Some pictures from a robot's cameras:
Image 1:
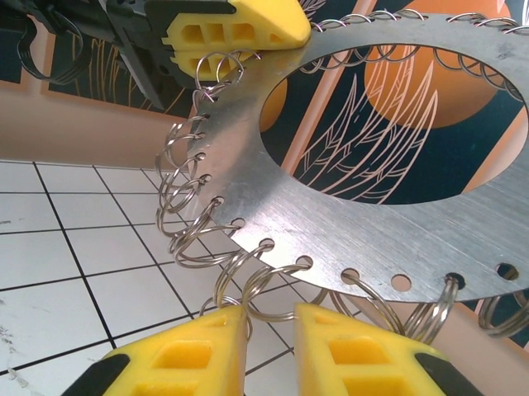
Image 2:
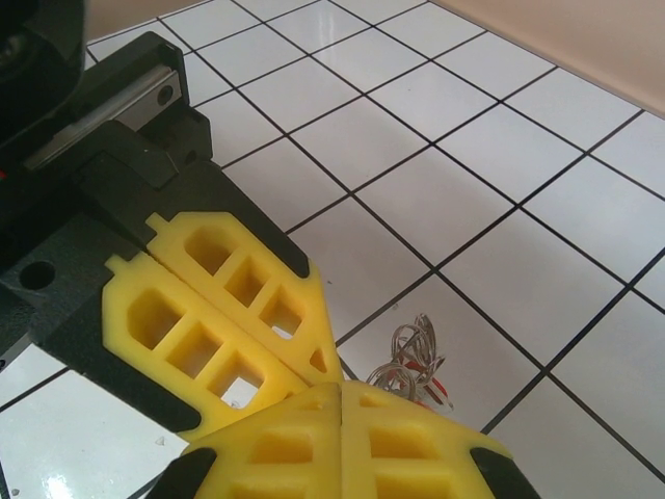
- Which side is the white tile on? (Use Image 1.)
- left
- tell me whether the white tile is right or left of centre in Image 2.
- right
